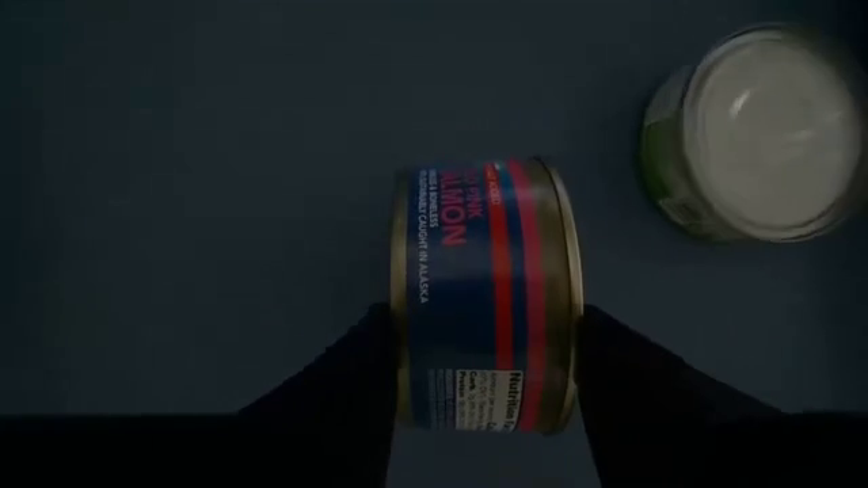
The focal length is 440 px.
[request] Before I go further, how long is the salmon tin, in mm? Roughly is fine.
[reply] 65 mm, roughly.
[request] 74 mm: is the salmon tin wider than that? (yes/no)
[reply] No
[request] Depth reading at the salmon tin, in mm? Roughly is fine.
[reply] Depth: 94 mm.
